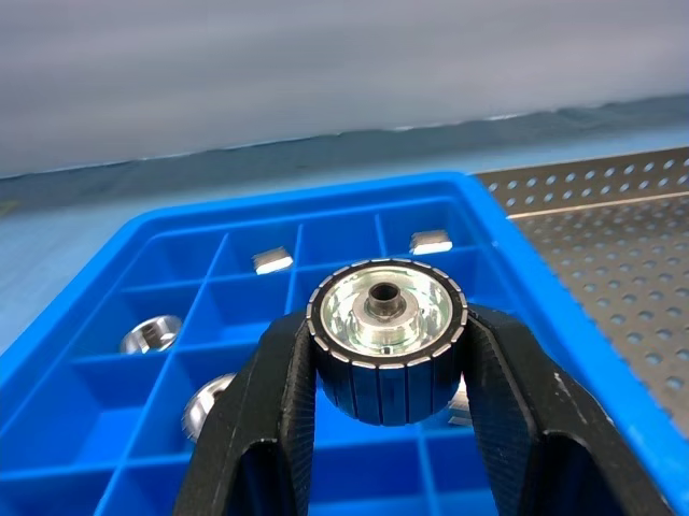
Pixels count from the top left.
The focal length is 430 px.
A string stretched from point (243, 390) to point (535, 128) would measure 512 mm.
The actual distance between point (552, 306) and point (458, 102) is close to 437 mm.
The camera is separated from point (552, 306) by 154 mm.
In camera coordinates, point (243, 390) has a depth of 68 mm.
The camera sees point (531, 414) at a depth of 62 mm.
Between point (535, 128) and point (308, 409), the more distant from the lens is point (535, 128).
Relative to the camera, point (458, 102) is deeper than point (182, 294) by 299 mm.
